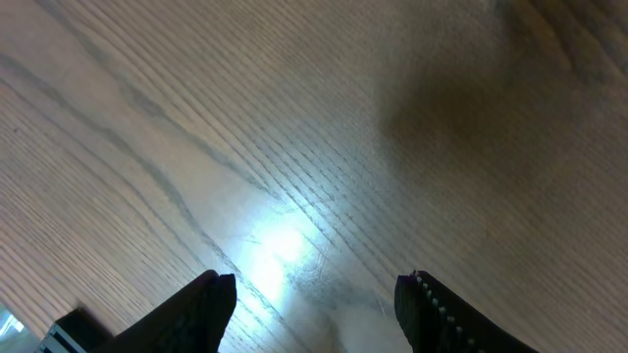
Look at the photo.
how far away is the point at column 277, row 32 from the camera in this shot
Approx. 0.216 m.
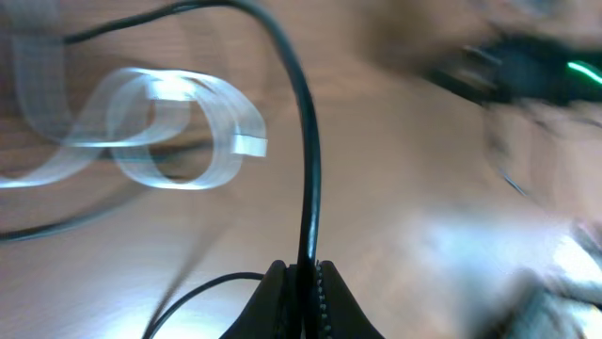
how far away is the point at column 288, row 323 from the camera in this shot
Approx. 0.073 m.
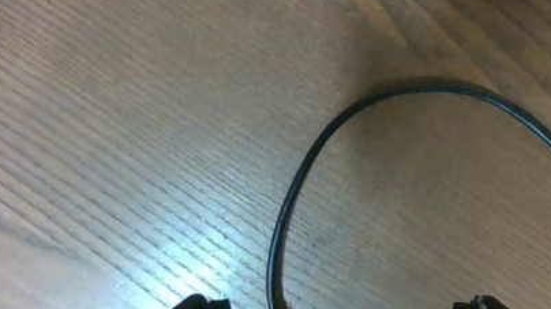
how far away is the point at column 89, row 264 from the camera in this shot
Approx. 0.241 m.
